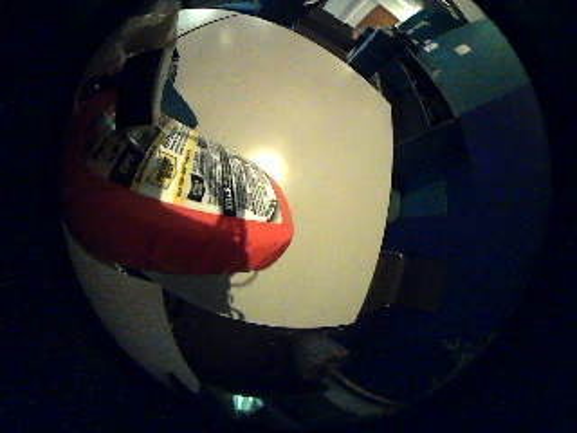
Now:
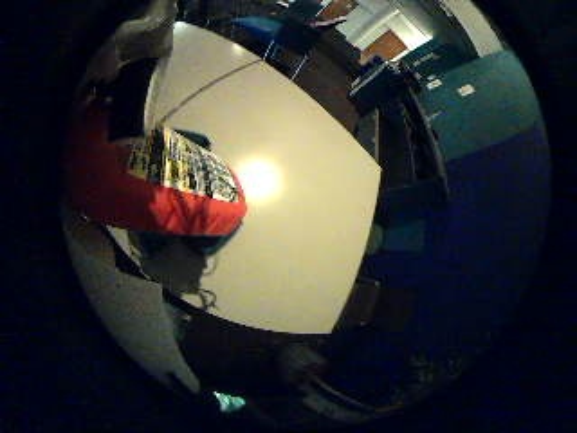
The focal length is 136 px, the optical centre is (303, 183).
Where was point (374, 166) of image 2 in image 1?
[382, 99]
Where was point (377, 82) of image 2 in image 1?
[374, 46]
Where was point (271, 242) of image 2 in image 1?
[238, 151]
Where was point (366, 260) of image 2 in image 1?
[385, 231]
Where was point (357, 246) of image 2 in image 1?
[380, 181]
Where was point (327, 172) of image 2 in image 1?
[322, 84]
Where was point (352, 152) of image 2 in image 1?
[352, 78]
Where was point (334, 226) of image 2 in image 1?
[342, 145]
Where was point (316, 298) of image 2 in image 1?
[326, 261]
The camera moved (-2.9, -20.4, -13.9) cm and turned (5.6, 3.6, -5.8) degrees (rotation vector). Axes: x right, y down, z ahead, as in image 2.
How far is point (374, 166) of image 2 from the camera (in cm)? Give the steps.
Same point in image 1: (382, 99)
Lens distortion: too large to triangulate
Estimated depth: about 70.2 cm
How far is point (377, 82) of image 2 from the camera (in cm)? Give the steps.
Same point in image 1: (374, 46)
Lens distortion: too large to triangulate
Estimated depth: about 185.5 cm
